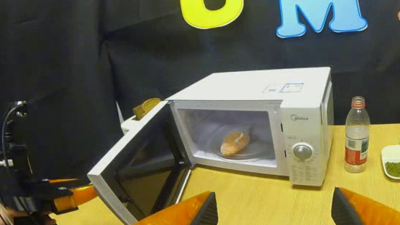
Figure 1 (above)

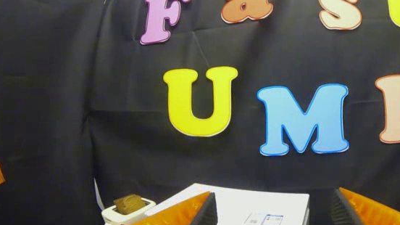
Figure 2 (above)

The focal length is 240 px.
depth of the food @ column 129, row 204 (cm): 73.5
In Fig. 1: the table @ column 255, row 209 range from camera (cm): 45.6
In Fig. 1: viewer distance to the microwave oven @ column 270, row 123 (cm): 47.0
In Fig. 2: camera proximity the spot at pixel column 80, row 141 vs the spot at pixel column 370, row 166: spot at pixel column 370, row 166
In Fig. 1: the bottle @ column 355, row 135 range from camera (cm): 41.3
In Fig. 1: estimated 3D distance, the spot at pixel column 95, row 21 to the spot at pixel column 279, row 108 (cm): 112.0
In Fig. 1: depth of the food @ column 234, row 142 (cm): 65.6
